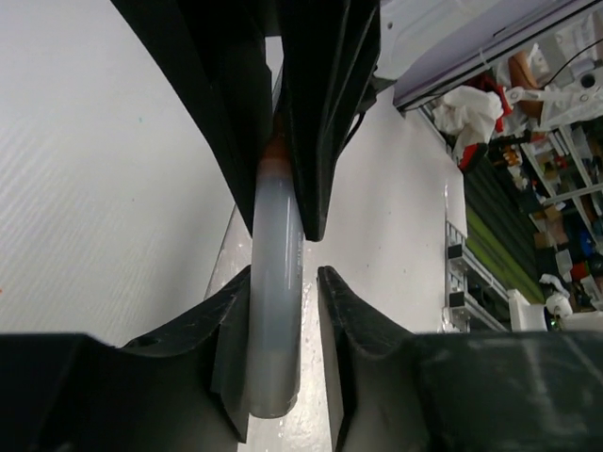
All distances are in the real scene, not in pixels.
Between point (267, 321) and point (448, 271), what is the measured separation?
733mm

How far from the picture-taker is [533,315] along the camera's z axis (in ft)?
3.101

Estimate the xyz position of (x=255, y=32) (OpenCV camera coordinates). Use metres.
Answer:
(-0.016, -0.064, 0.119)

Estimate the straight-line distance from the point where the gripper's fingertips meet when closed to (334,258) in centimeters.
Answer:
35.4

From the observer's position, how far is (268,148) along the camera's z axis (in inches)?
4.77

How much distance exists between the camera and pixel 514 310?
929mm

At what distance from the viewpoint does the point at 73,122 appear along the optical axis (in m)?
0.295

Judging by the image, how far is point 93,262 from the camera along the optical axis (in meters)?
0.279

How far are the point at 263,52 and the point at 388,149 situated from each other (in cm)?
62.2

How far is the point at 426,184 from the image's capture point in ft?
2.665

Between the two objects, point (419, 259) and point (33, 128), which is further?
point (419, 259)

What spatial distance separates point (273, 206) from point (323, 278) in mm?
30

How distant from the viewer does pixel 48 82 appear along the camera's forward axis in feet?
0.952

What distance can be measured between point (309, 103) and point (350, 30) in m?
0.030

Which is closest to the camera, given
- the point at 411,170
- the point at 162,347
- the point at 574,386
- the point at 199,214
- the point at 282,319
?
the point at 574,386

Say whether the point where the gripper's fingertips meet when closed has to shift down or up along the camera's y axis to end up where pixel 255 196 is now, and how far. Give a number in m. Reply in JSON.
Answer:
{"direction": "up", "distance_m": 0.028}

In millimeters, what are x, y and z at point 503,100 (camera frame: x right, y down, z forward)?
(699, -460, 1281)

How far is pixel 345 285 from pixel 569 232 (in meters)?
5.788

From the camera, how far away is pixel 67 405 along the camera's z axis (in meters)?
0.034

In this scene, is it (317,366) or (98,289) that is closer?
(98,289)

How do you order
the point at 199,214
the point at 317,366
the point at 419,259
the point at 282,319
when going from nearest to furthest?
the point at 282,319, the point at 199,214, the point at 317,366, the point at 419,259

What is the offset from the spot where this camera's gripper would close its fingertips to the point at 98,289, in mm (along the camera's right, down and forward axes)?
(-150, 28, 127)

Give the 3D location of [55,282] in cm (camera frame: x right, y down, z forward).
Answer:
(-17.6, 3.6, 25.7)

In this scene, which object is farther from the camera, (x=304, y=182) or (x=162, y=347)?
(x=304, y=182)

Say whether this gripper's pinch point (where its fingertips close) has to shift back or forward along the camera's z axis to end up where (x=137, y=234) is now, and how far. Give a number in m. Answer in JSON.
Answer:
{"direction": "forward", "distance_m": 0.160}

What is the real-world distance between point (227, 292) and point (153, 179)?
260mm

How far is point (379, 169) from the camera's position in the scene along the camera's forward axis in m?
0.665
